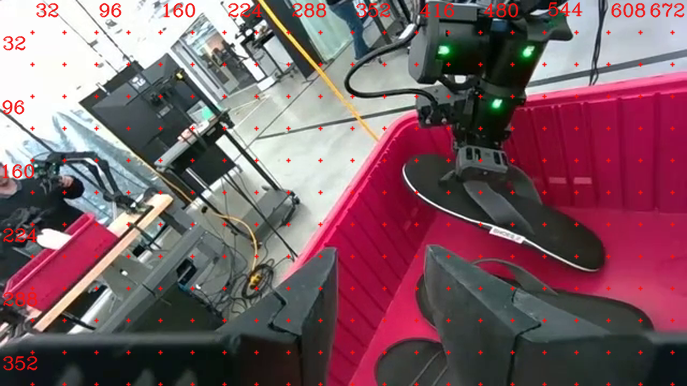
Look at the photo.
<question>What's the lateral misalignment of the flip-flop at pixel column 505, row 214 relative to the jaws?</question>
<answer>right: 6.6 inches</answer>
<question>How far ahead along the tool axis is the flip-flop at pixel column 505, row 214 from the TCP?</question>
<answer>~10.4 inches</answer>
